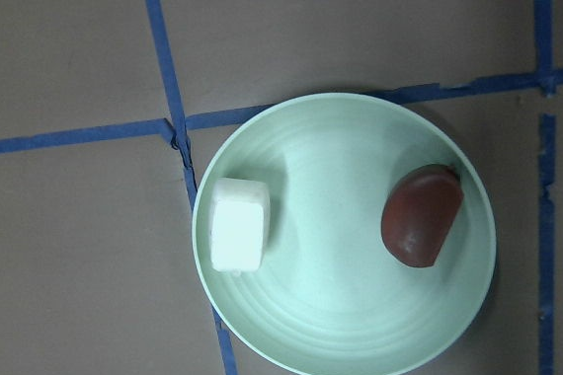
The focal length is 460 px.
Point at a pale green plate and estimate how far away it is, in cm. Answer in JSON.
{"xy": [331, 308], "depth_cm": 33.7}
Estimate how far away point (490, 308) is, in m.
0.325
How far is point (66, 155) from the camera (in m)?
0.335
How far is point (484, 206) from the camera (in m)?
0.279
